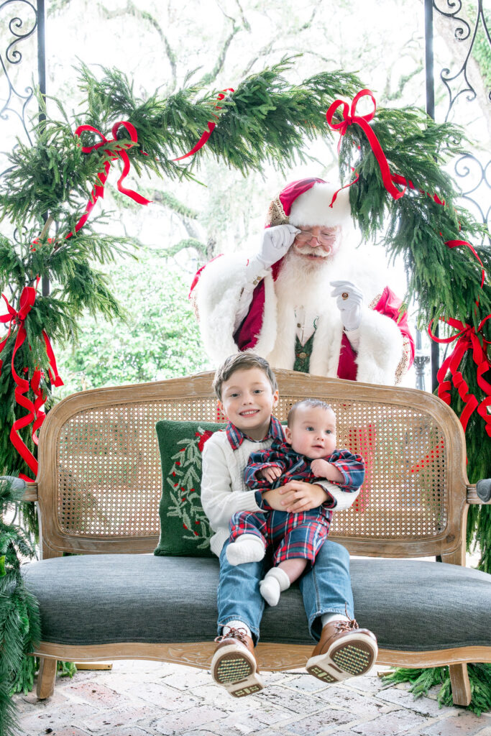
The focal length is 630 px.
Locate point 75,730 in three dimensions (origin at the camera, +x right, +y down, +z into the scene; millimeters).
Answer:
(-507, 1084, 1894)

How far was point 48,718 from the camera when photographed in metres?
1.97

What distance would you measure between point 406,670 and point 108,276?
181 centimetres

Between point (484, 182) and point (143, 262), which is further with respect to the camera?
point (143, 262)

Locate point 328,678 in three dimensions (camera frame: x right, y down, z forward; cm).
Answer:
(19, 71, 145)

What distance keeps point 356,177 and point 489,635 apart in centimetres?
149

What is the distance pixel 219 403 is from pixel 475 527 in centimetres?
101

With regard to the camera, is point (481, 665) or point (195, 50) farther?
point (195, 50)

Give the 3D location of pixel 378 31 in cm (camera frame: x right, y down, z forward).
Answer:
(150, -379, 714)

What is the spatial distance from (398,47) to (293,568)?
280 inches

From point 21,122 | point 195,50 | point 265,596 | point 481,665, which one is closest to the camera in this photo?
point 265,596

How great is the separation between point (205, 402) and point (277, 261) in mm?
608

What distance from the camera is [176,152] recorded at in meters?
2.38

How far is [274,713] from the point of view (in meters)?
2.03

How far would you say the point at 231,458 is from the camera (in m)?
1.90

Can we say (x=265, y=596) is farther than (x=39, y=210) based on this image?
No

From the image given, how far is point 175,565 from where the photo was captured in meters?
1.81

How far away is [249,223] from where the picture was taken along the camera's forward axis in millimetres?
7414

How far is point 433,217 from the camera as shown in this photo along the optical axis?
2.15 meters

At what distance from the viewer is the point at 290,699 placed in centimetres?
213

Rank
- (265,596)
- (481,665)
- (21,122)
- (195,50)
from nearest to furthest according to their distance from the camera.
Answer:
(265,596) < (481,665) < (21,122) < (195,50)

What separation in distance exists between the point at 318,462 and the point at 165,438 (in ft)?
1.79

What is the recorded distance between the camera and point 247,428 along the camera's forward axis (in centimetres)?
191
